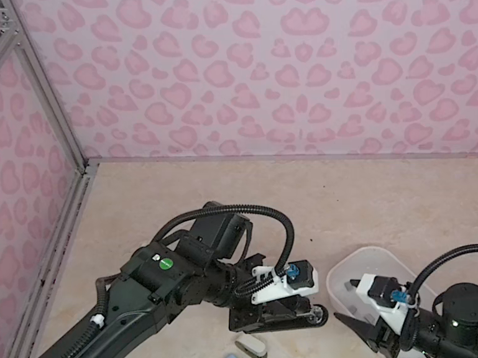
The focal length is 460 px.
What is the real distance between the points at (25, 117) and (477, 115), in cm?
107.3
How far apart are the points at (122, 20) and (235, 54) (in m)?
0.245
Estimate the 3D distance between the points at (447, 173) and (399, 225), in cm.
22.9
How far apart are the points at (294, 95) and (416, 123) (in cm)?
32.4
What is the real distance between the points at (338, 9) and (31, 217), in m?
0.821
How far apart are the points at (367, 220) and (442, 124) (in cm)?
33.5
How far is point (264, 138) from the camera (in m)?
1.225
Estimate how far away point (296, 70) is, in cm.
107.5
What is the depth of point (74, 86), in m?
1.091
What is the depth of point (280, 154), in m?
1.260
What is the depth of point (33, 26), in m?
0.982
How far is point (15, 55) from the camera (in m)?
0.992
